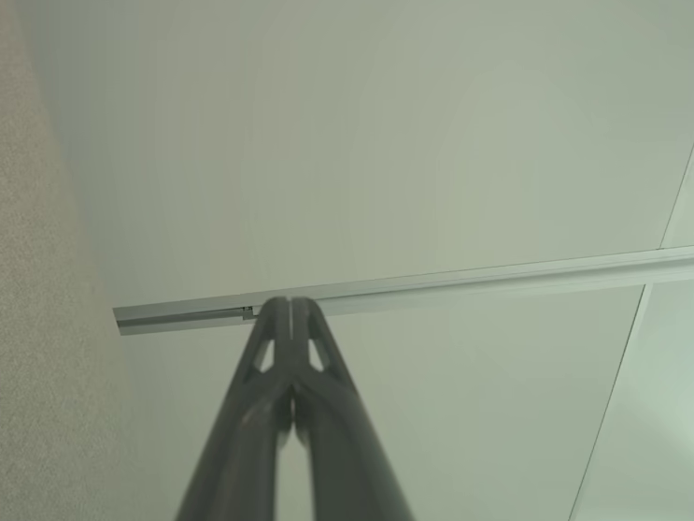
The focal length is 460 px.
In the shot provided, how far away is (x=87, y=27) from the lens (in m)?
0.587

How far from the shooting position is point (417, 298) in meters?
0.879

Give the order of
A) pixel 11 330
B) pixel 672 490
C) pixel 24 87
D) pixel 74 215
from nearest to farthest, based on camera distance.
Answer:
pixel 11 330 < pixel 24 87 < pixel 74 215 < pixel 672 490

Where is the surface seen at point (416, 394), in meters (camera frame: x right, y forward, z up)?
(0.146, 0.974, -0.283)

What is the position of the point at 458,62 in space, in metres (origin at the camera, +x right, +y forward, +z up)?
(0.167, 0.713, 0.300)

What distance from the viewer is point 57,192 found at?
348 millimetres

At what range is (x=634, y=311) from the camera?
39.36 inches

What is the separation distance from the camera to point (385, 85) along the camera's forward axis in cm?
70.5

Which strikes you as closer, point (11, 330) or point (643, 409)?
point (11, 330)

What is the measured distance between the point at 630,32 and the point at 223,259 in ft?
2.428

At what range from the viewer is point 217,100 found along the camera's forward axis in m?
0.662

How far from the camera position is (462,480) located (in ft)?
3.648

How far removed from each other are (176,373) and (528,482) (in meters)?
0.910

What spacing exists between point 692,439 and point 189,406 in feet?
4.207

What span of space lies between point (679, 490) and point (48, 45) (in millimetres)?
1812

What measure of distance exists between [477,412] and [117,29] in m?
0.989

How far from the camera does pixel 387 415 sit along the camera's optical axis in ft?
3.207

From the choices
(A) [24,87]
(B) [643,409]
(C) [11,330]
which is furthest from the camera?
(B) [643,409]

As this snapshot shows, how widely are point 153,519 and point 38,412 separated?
26.6 cm

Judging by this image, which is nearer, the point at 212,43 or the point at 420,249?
the point at 212,43

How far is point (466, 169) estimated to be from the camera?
78.8 centimetres

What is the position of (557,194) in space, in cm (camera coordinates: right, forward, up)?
(37.0, 84.3, 11.8)

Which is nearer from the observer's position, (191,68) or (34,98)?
(34,98)
